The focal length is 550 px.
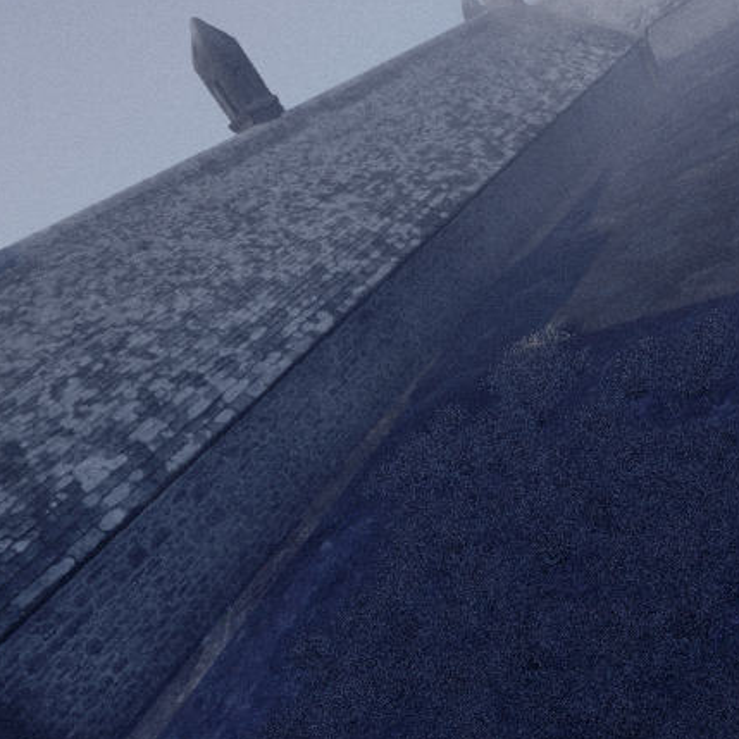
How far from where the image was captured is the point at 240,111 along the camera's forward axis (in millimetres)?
23224

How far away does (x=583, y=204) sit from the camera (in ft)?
71.4

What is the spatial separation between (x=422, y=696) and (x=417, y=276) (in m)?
13.1

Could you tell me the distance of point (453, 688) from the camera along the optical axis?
6007mm

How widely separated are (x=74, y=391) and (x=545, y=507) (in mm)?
10674

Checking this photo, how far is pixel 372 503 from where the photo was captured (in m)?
11.7

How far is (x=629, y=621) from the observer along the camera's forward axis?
5343mm

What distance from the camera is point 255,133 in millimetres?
22804

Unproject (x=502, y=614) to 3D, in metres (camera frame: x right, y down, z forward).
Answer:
(1.64, 3.01, 6.39)

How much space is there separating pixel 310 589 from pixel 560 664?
5.87 m

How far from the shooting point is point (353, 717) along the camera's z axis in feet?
22.4

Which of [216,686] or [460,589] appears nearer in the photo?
[460,589]

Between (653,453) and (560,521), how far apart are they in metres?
1.66

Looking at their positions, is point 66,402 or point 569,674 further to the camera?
point 66,402

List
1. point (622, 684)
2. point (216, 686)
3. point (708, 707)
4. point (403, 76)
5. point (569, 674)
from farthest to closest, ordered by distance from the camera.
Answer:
point (403, 76) > point (216, 686) > point (569, 674) > point (622, 684) > point (708, 707)

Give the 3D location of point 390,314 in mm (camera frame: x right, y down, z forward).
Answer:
(697, -1570, 16576)

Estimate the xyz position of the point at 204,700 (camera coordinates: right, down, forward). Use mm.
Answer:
(-2833, 5763, 9474)

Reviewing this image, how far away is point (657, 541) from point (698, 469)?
1070 mm

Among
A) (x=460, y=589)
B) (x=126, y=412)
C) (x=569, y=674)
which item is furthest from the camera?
(x=126, y=412)

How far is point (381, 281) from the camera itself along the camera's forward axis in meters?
16.4

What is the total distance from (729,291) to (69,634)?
45.1 ft

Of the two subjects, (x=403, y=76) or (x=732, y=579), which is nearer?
(x=732, y=579)

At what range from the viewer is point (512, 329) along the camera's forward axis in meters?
15.2
